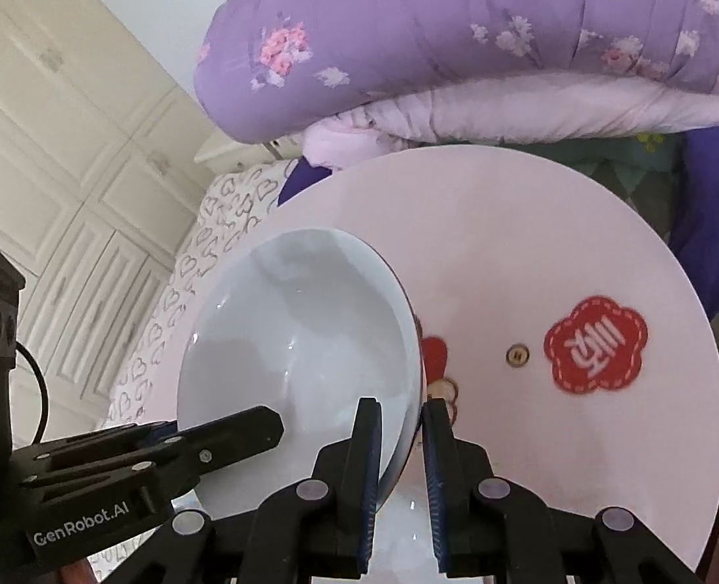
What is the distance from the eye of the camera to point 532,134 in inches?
23.10

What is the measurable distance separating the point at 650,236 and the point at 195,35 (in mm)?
1925

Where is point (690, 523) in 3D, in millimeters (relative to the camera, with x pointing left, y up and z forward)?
(-188, -134, 145)

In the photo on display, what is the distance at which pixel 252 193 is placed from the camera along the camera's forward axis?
1.428 metres

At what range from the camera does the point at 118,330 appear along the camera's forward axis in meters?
1.717

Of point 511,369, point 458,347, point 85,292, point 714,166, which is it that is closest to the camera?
point 511,369

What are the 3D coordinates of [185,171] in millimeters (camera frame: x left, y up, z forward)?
(926, 635, 1931)

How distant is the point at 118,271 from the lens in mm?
1705

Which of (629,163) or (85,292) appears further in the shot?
(85,292)

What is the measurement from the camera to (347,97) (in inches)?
23.82

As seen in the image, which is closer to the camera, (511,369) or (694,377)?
(694,377)

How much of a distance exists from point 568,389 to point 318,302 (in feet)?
0.597

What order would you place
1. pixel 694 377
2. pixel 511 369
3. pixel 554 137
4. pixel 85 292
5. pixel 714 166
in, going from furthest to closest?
pixel 85 292
pixel 554 137
pixel 714 166
pixel 511 369
pixel 694 377

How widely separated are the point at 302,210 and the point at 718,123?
60.7 cm

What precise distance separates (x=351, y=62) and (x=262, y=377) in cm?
51.5

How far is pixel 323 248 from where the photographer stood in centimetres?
14.0

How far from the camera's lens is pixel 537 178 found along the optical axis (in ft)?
1.102

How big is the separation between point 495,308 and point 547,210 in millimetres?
102

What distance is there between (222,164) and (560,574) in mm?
1807

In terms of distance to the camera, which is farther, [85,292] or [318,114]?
[85,292]

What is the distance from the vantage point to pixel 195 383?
0.157 m

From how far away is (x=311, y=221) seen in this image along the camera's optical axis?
473 millimetres

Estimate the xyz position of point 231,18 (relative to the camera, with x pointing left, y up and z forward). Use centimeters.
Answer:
(26.4, 53.5, 63.5)
